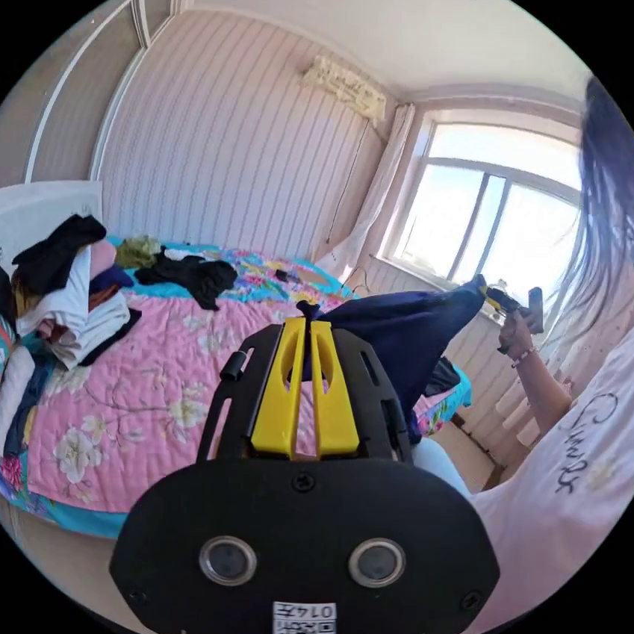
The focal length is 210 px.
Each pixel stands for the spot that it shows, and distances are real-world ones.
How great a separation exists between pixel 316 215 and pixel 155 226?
177.4cm

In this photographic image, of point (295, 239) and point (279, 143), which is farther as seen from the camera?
point (295, 239)

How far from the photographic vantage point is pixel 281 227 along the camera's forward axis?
7.314ft

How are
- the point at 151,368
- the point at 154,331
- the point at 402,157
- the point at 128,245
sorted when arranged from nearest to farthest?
the point at 151,368 < the point at 154,331 < the point at 128,245 < the point at 402,157

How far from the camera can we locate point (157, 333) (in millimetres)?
645

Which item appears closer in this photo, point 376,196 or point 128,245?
point 128,245

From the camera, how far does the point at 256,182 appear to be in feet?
6.038

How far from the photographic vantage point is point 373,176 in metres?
2.346

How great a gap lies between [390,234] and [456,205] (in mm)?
877

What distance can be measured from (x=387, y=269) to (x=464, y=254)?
88.3cm

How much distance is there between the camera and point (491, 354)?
1.404 m

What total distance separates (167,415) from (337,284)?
1827 millimetres

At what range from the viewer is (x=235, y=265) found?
1581mm

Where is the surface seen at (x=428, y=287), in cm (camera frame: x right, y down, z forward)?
(111.5, -29.0, 193.0)

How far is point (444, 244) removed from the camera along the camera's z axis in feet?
6.371

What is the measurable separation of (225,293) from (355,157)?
2280 millimetres

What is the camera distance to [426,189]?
204.1 centimetres

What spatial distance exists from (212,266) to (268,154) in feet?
4.718

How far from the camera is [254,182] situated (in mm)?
1832

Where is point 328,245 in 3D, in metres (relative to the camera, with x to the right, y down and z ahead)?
(0.155, -0.910, 2.584)

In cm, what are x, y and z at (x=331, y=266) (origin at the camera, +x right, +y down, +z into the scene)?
(18.4, -61.1, 252.6)

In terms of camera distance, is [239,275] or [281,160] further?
[281,160]

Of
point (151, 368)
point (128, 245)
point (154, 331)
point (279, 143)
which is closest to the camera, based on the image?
point (151, 368)
